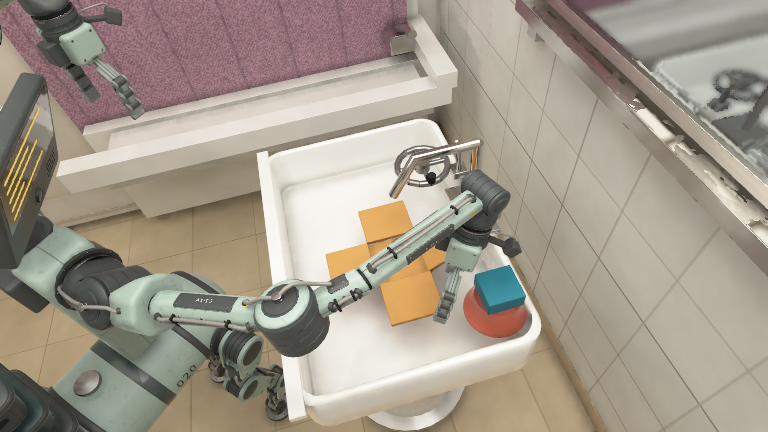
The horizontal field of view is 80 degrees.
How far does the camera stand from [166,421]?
1.658m

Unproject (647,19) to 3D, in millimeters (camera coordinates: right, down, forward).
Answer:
(491, -366, 854)

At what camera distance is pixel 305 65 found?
74.89 inches

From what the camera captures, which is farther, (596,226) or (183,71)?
(183,71)

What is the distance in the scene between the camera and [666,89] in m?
0.853

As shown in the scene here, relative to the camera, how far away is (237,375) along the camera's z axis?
1.213m

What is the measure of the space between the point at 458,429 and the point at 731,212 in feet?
3.776

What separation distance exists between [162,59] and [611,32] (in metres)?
1.540

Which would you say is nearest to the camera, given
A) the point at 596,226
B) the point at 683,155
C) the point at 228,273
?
the point at 683,155

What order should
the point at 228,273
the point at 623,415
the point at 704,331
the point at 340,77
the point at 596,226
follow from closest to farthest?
the point at 704,331, the point at 596,226, the point at 623,415, the point at 340,77, the point at 228,273

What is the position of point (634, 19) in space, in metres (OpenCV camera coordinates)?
(0.485, -0.380, 0.886)

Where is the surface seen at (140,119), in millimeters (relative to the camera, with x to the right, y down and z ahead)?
(-982, -389, 1847)

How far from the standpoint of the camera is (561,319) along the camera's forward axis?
157.8cm

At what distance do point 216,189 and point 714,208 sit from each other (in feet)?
6.506

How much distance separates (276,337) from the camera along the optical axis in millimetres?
590

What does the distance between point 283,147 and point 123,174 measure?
569 mm

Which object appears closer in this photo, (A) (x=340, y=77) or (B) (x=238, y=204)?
(A) (x=340, y=77)

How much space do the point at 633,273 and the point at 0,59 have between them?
2151 mm

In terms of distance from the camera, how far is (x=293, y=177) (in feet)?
4.206

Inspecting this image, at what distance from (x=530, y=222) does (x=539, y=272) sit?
0.624ft

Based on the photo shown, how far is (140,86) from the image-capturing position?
1789 mm

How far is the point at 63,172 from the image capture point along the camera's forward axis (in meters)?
1.577

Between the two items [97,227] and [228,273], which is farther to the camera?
[97,227]
